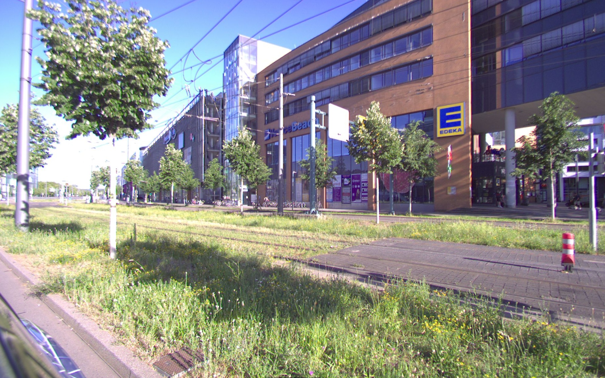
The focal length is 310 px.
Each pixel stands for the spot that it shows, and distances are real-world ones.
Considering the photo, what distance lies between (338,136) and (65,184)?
5601 cm

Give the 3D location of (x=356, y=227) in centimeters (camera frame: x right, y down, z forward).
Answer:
(282, 184, 1498)

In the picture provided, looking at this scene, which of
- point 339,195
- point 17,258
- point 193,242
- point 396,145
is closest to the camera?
point 17,258

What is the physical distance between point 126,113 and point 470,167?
30617 millimetres

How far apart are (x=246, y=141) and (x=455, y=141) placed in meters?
20.5

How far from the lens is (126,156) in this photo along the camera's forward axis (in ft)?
136

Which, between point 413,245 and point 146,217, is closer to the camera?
point 413,245

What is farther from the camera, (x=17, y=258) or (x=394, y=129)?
(x=394, y=129)

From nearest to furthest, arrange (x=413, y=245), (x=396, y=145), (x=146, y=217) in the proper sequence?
(x=413, y=245) < (x=396, y=145) < (x=146, y=217)

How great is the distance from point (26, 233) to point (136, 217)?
1457cm

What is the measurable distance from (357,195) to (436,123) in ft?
39.5

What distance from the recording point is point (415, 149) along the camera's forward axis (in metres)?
25.8

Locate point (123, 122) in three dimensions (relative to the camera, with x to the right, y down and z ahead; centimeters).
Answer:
(-367, -134, 662)

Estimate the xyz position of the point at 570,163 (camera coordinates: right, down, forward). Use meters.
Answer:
(17.46, -1.51, 20.10)

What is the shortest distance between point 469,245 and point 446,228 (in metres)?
3.12

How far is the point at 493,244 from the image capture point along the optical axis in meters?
10.4

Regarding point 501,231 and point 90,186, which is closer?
point 501,231

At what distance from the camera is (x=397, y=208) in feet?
114

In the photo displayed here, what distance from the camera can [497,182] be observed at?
32921 millimetres

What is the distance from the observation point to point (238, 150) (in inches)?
883

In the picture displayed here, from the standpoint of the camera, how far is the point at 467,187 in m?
29.8

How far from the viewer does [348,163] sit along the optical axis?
39353 mm

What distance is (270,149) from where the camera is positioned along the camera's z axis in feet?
182
